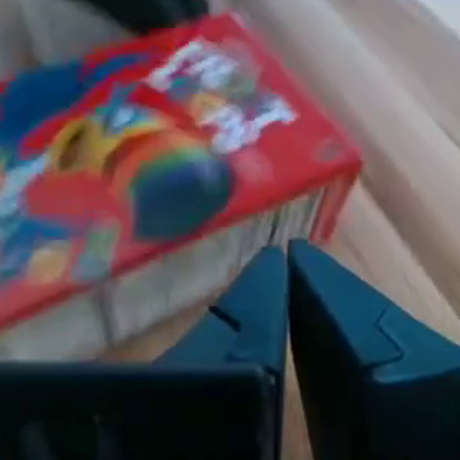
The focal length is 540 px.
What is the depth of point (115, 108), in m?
0.148
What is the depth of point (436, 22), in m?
0.249
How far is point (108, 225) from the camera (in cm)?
12.6
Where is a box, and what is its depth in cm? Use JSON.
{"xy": [75, 192], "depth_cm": 13.0}
